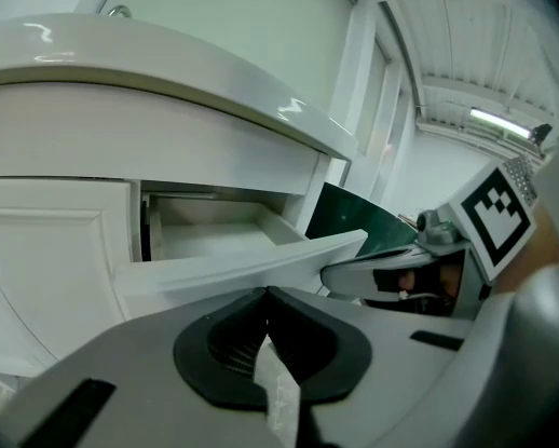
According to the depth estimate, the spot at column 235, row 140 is 175 millimeters from the camera.
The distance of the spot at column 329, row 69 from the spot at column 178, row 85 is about 1388 millimeters.
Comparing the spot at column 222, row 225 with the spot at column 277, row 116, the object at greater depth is the spot at column 222, row 225.
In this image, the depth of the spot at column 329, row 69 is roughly 897 millimeters.
